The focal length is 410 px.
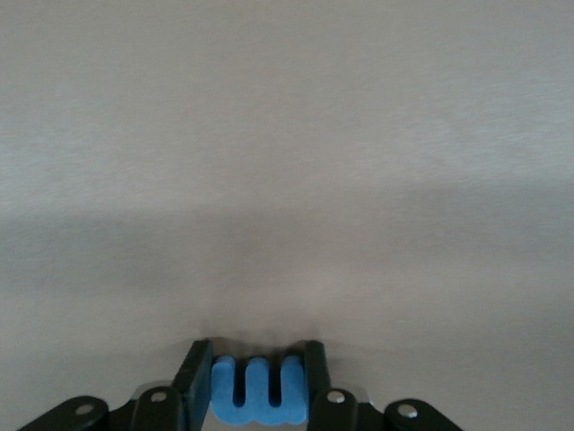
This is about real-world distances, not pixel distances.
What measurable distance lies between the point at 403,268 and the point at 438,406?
0.06 m

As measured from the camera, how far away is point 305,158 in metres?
0.15

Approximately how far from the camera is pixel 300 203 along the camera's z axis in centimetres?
15.3

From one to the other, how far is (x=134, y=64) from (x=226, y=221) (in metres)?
0.07

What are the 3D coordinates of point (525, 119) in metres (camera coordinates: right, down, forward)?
(0.087, -0.035, 0.149)

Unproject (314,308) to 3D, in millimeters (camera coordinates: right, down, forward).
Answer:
(10, 35, 154)

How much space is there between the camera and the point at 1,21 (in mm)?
153

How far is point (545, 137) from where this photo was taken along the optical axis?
0.15 metres

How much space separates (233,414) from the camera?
14.0 cm

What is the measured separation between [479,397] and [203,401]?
4.12 inches

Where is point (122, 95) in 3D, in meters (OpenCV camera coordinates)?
(-0.062, -0.045, 0.153)

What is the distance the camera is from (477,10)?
0.485 ft

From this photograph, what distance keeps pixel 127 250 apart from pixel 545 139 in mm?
162

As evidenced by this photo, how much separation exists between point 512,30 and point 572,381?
0.13m

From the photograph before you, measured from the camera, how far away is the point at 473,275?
15.2 cm

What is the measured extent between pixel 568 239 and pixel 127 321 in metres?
0.17

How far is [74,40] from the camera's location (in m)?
0.15

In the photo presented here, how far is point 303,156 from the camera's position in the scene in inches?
5.99
